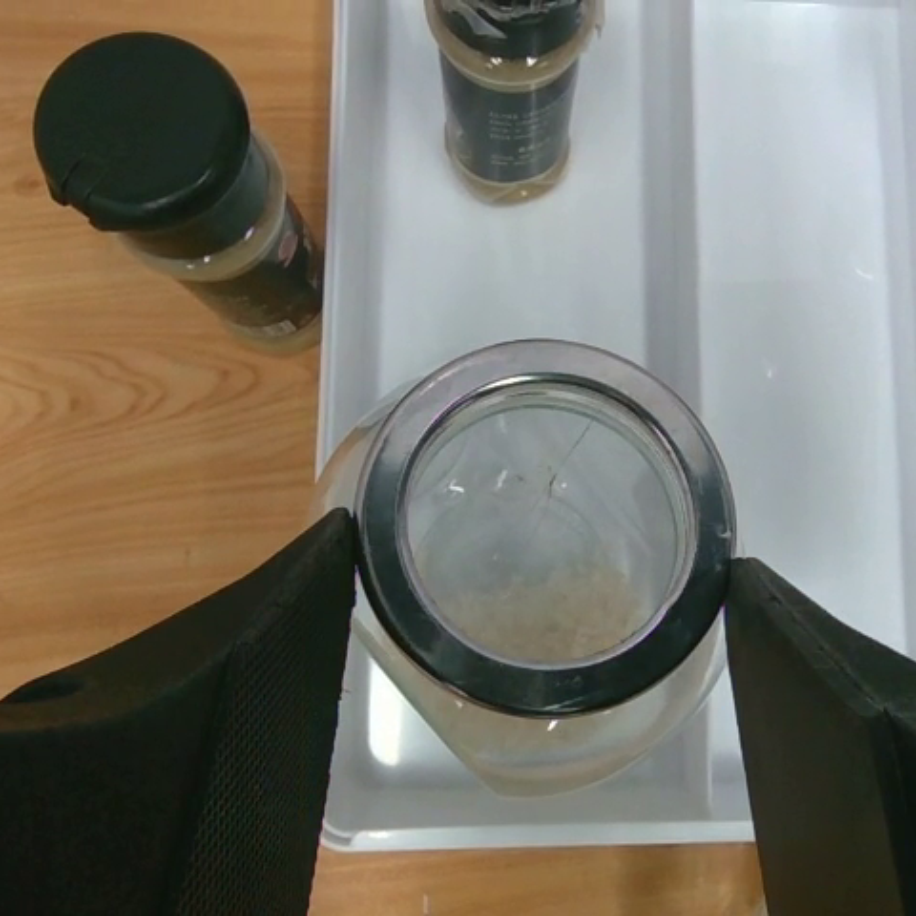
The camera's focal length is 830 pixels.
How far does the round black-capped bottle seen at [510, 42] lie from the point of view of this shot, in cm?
18.0 centimeters
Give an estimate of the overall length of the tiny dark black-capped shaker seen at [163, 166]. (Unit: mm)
78 millimeters
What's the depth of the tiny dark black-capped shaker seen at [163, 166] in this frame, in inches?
6.2 inches
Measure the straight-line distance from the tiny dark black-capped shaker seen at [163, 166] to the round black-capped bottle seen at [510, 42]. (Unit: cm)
7.8 centimeters
